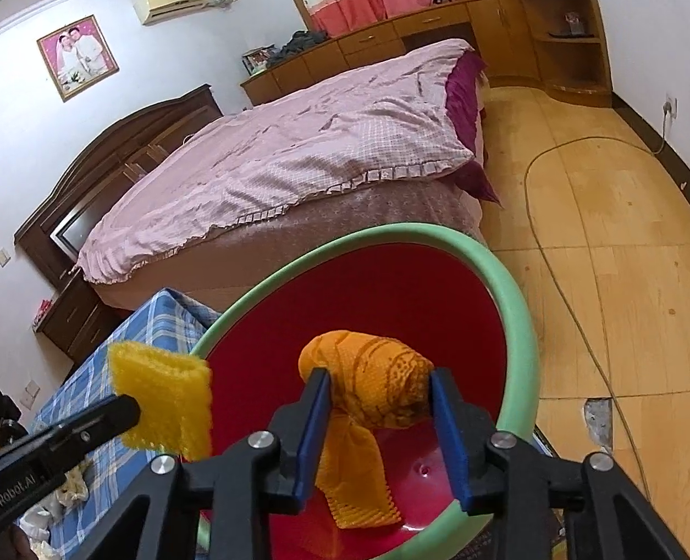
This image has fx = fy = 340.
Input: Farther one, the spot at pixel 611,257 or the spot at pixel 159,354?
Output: The spot at pixel 611,257
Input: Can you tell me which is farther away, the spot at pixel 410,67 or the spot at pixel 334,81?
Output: The spot at pixel 334,81
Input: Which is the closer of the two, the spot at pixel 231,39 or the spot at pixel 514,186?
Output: The spot at pixel 514,186
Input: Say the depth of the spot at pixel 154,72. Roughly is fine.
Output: 211 centimeters
